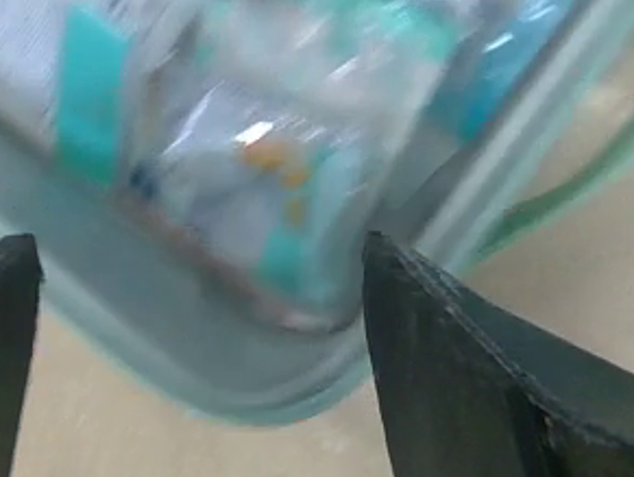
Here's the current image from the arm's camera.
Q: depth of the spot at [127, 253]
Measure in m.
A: roughly 0.254 m
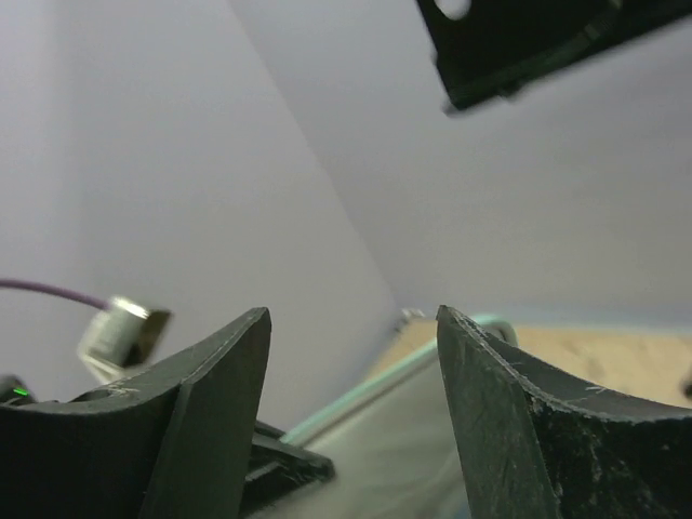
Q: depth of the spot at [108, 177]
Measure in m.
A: roughly 0.631 m
